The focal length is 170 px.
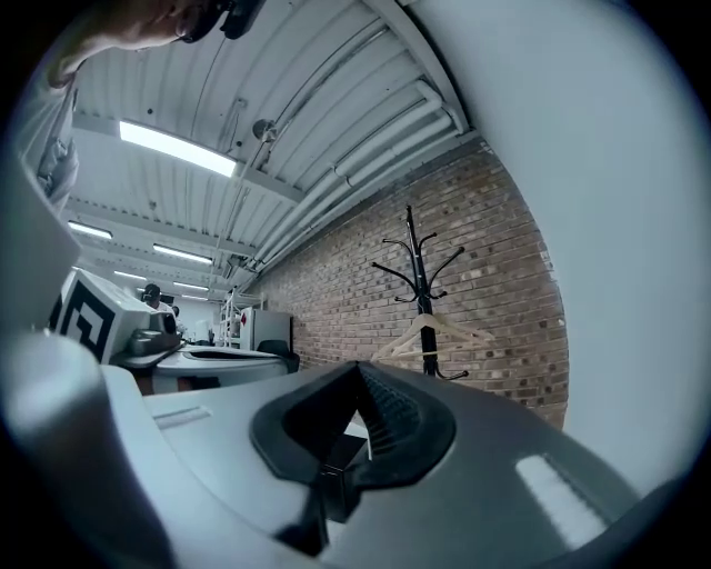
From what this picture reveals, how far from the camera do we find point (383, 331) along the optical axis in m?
1.225

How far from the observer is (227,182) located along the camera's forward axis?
1547mm

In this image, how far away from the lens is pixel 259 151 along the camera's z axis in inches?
50.32

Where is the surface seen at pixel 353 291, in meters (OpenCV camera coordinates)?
(-0.041, 0.095, 1.511)

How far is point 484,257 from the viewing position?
32.87 inches

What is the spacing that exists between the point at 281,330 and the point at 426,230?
2.003m

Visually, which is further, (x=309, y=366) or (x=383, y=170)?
(x=309, y=366)

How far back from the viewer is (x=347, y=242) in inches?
66.67

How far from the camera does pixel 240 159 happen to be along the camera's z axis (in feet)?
4.259

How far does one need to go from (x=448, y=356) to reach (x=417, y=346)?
0.208 m

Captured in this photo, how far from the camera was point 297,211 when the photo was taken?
1.711 metres

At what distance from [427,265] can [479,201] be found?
54.5 centimetres

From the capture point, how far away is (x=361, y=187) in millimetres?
1453

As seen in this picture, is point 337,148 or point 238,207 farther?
point 238,207

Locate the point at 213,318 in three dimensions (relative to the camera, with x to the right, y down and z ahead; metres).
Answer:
(-3.966, 1.021, 3.729)

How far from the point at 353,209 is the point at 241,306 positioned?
3.114 metres

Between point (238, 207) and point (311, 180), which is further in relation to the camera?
point (238, 207)

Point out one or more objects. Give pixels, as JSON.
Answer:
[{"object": "ceiling", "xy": [221, 122]}]
